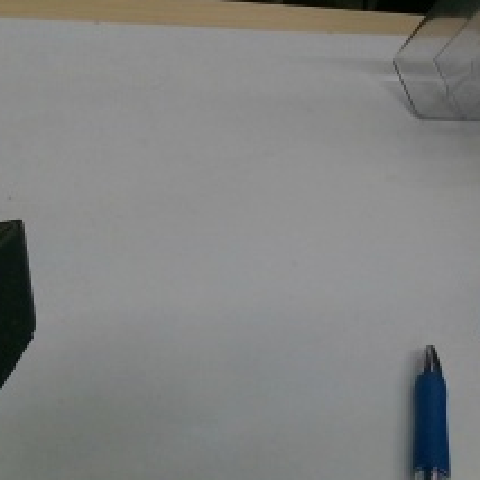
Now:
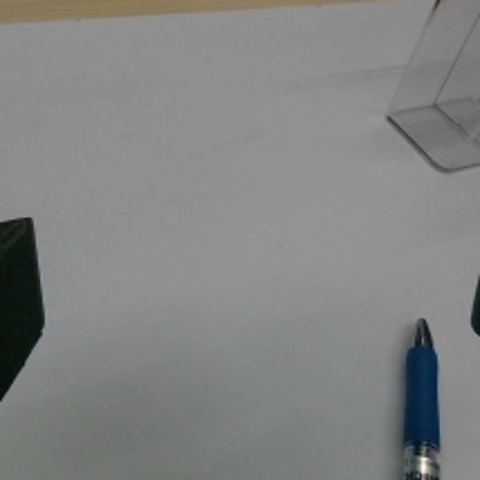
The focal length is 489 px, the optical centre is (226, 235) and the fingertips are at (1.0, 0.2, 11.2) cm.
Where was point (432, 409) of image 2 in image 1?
[442, 435]
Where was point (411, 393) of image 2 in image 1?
[420, 419]
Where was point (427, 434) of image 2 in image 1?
[437, 459]
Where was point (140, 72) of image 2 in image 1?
[156, 80]
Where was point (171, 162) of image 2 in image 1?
[185, 171]
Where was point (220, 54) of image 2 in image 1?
[235, 71]
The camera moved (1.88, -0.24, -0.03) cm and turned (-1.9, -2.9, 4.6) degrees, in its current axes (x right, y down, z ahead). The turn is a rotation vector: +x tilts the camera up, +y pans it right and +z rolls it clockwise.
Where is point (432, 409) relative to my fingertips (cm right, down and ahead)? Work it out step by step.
In image 1: (442, 435)
Lens distortion: small
With the camera's turn undone = (442, 435) rotated by (1.9, 2.9, -4.6) degrees = (484, 402)
Parallax in x = 484 - 432 = 52 px
Pixels from centre = 484 - 226 = 258 px
Depth = (focal length · move right - pixels from centre · move ahead) / parallax = (489 · 1.88 - 258 · (-0.03)) / 52 = (919.32 - (-7.74)) / 52 = 927.06 / 52 = 17.8 cm
Right of the camera = (x - centre x) · depth / focal length = (432 - 226) · 17.8 / 489 = 7.5 cm
Down from the camera = (y - centre y) · depth / focal length = (409 - 235) · 17.8 / 489 = 6.3 cm
From the fingertips = (right, down, depth) - fingertips = (7.5, 6.3, 17.8) - (1.0, 0.2, 11.2) = (6.5, 6.1, 6.6) cm
Between the fingers? no
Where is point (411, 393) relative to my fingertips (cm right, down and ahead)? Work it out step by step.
In image 1: (420, 419)
Lens distortion: small
With the camera's turn undone = (420, 419) rotated by (1.9, 2.9, -4.6) degrees = (461, 387)
Parallax in x = 461 - 411 = 50 px
Pixels from centre = 461 - 226 = 235 px
Depth = (focal length · move right - pixels from centre · move ahead) / parallax = (489 · 1.88 - 235 · (-0.03)) / 50 = (919.32 - (-7.05)) / 50 = 926.37 / 50 = 18.5 cm
Right of the camera = (x - centre x) · depth / focal length = (411 - 226) · 18.5 / 489 = 7.0 cm
Down from the camera = (y - centre y) · depth / focal length = (393 - 235) · 18.5 / 489 = 6.0 cm
From the fingertips = (right, down, depth) - fingertips = (7.0, 6.0, 18.5) - (1.0, 0.2, 11.2) = (6.0, 5.8, 7.3) cm
Between the fingers? no
